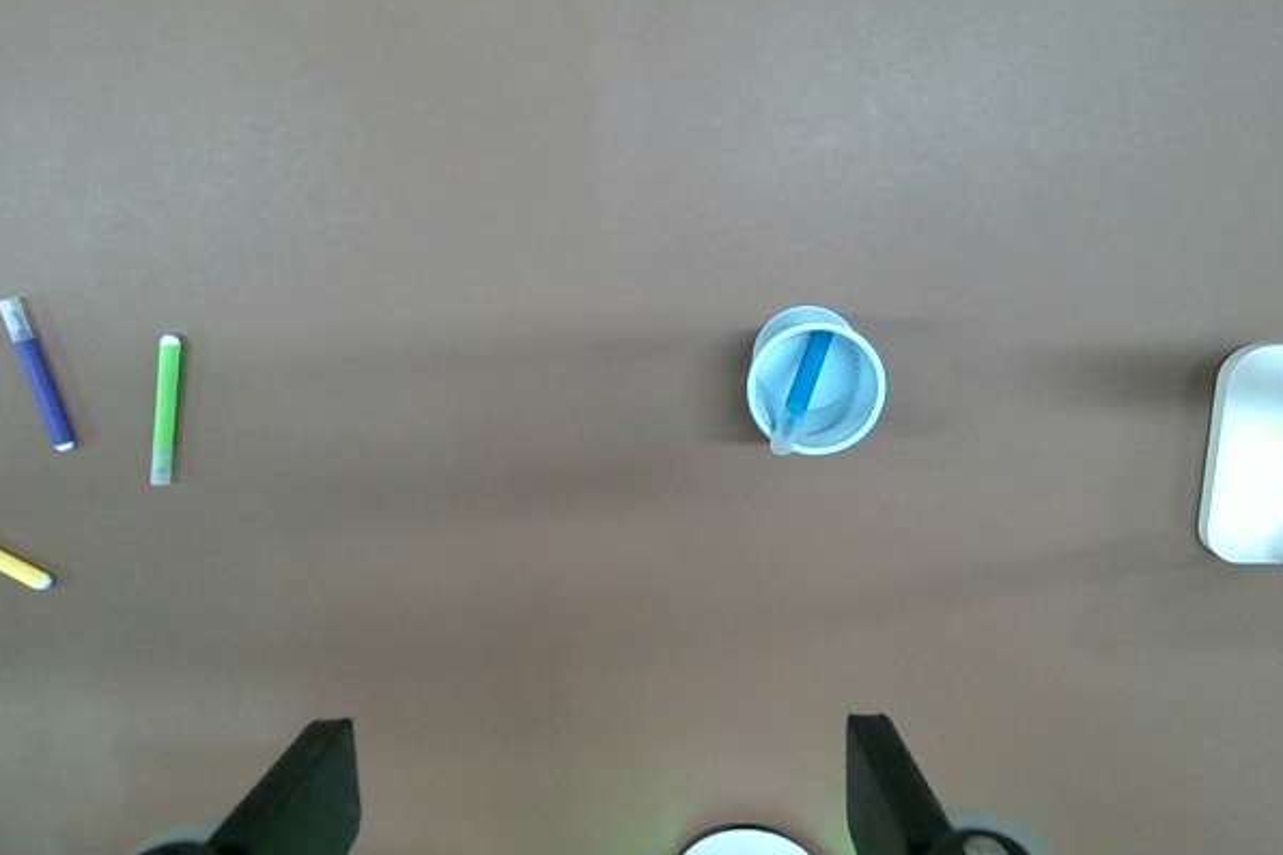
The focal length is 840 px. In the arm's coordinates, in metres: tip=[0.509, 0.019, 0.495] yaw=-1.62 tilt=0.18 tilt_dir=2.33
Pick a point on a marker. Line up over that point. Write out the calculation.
Marker: at (801, 384)
Spot straight below the gripper: (719, 345)
Gap right in the image ≈ 0.061 m
Gap up in the image ≈ -0.018 m
Image right, in the arm's axes = (cos(yaw), sin(yaw)) = (cos(-1.62), sin(-1.62)) = (-0.049, -0.999)
Image up, in the arm's axes = (-sin(yaw), cos(yaw)) = (0.999, -0.049)
Move = gap right × image right + gap up × image up = 0.061 × (-0.049, -0.999) + (-0.018) × (0.999, -0.049) = (-0.021, -0.060) m
Target = tip + move = (0.509, 0.019) + (-0.021, -0.060) = (0.488, -0.041) m
Distance to move = √((-0.021)² + (-0.060)²) = 0.064 m
Lined up to begin with (within 0.02 m)? 0.064 ≥ 0.02, so no
